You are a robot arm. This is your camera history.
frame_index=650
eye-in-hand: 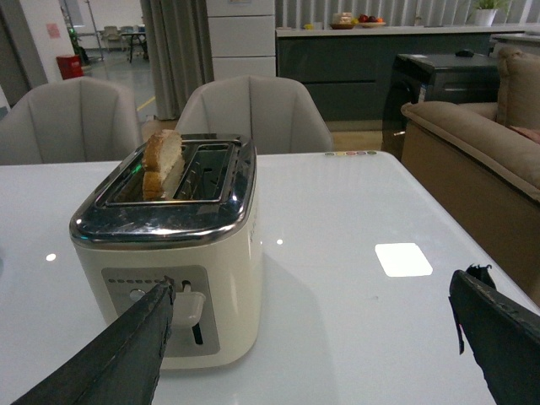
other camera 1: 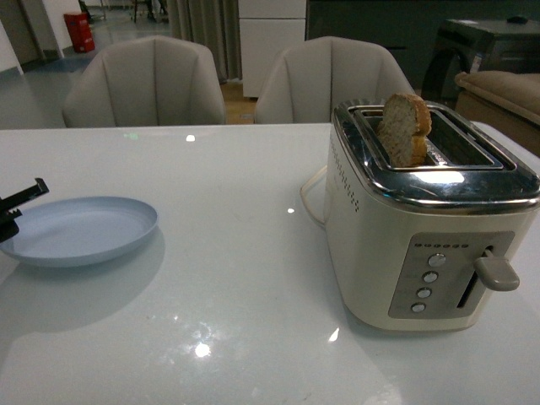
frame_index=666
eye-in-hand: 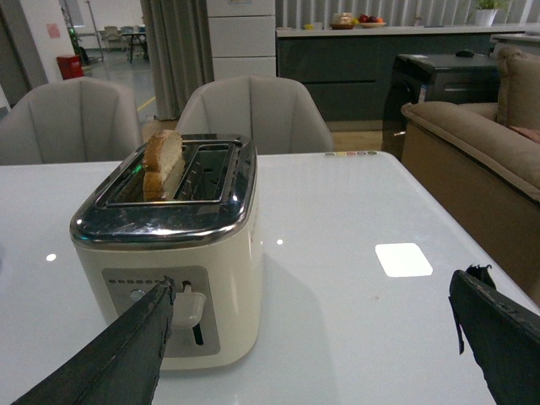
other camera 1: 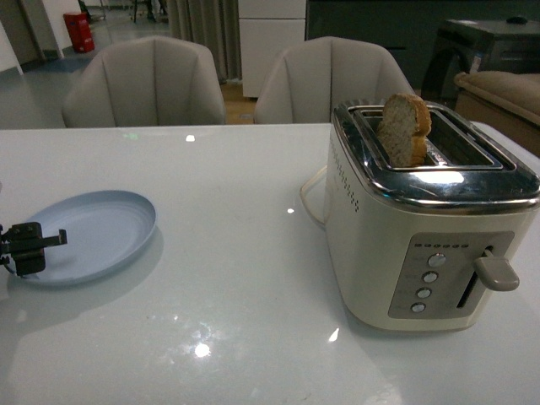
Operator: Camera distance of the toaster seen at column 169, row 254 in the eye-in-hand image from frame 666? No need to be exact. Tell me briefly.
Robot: It's about 0.25 m away.
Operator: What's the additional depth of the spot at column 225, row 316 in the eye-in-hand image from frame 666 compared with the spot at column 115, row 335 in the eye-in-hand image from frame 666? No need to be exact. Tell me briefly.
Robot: Just about 0.22 m.
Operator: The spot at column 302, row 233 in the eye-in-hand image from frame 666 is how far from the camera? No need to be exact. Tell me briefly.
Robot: Around 0.58 m.
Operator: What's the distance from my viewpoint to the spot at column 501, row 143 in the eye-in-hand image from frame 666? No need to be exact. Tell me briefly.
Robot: About 1.14 m from the camera.
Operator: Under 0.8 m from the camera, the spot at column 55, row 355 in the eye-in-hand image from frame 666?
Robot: Yes
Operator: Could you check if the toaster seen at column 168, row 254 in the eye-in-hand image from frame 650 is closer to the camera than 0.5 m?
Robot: Yes
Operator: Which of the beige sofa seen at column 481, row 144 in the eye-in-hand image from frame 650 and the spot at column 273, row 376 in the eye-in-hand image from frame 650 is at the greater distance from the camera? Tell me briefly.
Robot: That's the beige sofa seen at column 481, row 144 in the eye-in-hand image from frame 650.
